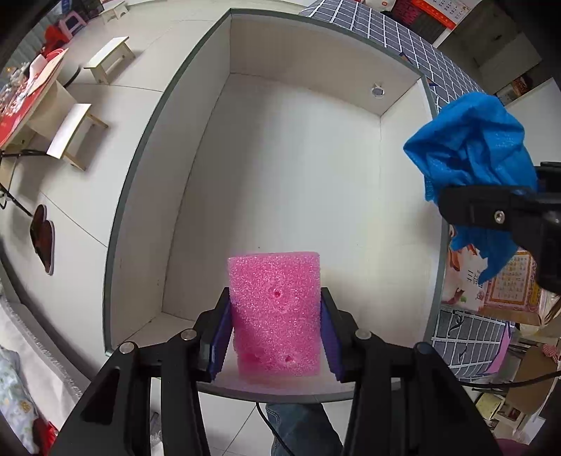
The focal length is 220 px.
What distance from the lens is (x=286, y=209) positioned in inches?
8.29

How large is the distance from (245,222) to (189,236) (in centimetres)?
5.6

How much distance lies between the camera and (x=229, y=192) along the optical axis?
20.3 cm

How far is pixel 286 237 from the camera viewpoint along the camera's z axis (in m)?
0.209

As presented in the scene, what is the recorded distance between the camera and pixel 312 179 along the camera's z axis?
21.6cm

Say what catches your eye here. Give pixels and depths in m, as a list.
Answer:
- pink foam block (275, 312): 0.122 m
- white open box (196, 196): 0.198 m

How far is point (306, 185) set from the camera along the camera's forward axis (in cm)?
21.5

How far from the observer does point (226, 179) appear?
20.3 cm

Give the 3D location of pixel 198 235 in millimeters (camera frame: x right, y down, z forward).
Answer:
(-73, -4, 197)

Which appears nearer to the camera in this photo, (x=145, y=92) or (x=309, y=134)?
(x=309, y=134)

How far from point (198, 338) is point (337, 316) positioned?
2.74 inches

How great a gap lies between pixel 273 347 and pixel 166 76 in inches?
39.51

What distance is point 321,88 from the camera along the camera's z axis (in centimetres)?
20.7

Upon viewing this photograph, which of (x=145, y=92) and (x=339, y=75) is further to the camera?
(x=145, y=92)

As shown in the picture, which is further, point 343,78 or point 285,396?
point 343,78

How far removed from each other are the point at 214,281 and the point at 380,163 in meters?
0.230

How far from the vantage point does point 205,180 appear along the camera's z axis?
0.200m

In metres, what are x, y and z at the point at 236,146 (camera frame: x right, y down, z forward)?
(-0.040, -0.096, 0.207)
